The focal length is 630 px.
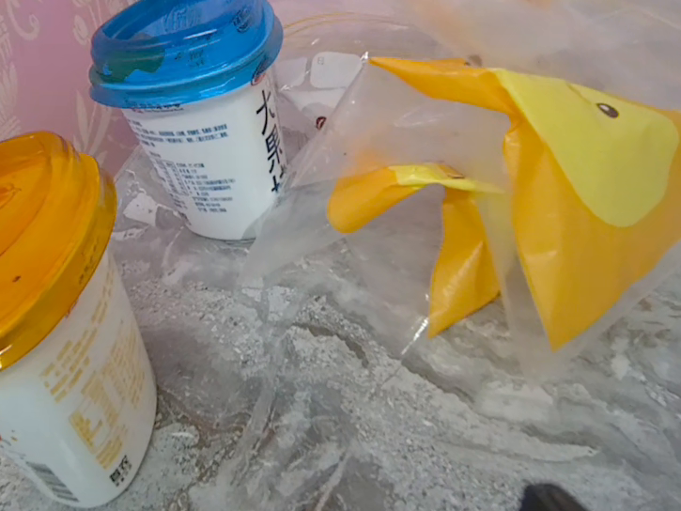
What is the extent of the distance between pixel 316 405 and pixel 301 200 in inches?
3.97

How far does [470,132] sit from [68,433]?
164mm

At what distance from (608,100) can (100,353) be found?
189 millimetres

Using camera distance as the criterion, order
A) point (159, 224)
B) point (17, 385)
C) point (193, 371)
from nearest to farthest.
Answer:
point (17, 385) → point (193, 371) → point (159, 224)

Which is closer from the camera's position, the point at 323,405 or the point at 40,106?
the point at 323,405

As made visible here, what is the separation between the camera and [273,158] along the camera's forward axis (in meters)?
0.305

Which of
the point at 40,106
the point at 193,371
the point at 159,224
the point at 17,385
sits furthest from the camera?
the point at 40,106

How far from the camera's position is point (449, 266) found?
266 mm

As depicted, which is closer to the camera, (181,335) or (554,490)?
(554,490)

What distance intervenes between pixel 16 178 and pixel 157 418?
113 millimetres

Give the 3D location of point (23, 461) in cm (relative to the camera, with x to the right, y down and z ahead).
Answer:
(-11.0, 6.7, 21.2)

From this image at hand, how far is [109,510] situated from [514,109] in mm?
194

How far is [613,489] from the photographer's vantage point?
219 mm

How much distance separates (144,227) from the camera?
0.360m

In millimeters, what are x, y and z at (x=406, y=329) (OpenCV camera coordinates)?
(23, 26, 274)

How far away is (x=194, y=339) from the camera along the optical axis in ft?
0.951

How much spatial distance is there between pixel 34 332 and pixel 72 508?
101mm

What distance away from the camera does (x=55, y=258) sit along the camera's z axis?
180mm

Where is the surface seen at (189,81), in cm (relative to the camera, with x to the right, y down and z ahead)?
(-6.4, -6.9, 25.4)

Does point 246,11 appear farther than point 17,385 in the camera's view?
Yes

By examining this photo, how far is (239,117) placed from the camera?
0.911ft

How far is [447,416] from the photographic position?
0.244 metres

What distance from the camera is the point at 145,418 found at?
249 millimetres
